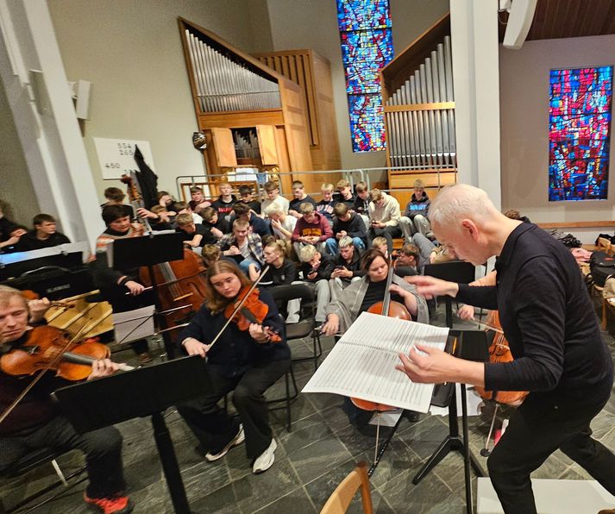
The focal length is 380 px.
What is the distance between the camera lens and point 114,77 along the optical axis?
6.26m

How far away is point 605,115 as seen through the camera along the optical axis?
5348mm

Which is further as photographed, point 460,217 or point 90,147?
point 90,147

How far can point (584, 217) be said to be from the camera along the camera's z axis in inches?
224

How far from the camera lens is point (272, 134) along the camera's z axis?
839 centimetres

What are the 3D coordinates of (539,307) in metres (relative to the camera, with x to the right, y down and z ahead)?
(0.62, 0.14, 1.01)

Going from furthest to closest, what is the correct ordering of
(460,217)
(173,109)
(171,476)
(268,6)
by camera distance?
(268,6), (173,109), (171,476), (460,217)

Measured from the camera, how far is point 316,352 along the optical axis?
3.71 meters

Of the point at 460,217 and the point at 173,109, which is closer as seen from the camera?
the point at 460,217

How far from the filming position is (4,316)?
81.3 inches

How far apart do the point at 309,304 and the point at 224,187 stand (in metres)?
2.83

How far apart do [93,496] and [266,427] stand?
1.06 meters

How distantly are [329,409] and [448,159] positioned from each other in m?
6.56

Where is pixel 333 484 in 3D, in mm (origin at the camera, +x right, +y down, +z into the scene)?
(151, 1325, 2188)

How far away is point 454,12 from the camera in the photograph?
3725 mm

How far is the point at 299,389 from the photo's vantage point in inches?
125

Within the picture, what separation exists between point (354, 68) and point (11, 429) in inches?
424

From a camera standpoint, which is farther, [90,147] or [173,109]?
[173,109]

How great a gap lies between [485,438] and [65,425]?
8.23 ft

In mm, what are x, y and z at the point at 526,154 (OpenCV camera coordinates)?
(3264, -1523, 5590)

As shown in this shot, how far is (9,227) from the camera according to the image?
458 cm

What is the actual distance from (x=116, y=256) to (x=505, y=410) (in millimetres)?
2846

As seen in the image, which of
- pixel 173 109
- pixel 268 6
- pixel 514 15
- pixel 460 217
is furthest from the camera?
pixel 268 6
